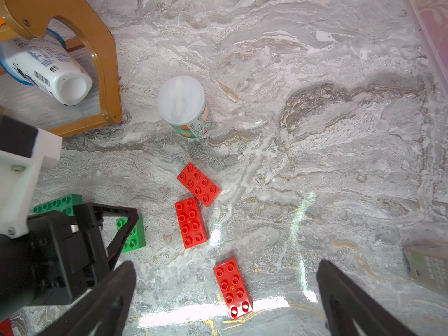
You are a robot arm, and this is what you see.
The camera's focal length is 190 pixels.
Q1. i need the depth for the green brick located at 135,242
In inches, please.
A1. 11.0 in

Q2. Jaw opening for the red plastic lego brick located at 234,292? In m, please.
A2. 0.032 m

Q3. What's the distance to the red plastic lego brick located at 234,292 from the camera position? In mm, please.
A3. 251 mm

